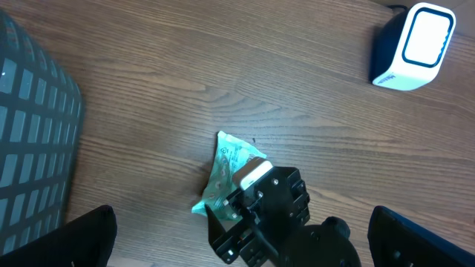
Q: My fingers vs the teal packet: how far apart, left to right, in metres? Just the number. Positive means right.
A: -0.004
